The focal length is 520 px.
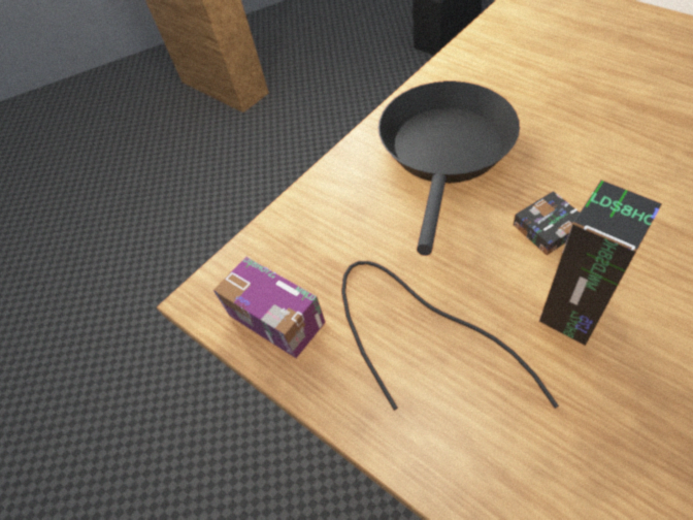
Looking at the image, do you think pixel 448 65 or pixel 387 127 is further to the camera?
pixel 448 65

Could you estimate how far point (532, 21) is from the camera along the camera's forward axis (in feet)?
3.589

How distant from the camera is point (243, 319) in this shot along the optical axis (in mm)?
712

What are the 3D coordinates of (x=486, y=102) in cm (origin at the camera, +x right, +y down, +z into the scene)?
(25.3, -28.4, 91.6)

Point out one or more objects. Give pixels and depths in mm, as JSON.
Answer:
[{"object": "box", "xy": [271, 305], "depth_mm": 670}]

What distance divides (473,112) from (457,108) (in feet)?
0.106

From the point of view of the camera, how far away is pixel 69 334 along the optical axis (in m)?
1.762

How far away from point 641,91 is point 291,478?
1227 mm

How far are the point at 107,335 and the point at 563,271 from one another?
5.123ft

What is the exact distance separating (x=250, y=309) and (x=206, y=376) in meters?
1.021

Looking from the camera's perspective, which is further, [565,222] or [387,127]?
[387,127]

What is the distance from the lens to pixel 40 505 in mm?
1451

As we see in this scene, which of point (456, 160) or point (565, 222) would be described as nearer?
point (565, 222)

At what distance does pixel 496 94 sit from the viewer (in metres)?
0.898

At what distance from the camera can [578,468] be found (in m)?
0.568

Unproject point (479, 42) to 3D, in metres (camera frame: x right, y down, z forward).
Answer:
(0.280, -0.457, 1.070)

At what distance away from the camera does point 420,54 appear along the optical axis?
8.024ft

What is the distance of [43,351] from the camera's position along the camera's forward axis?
1.738 meters
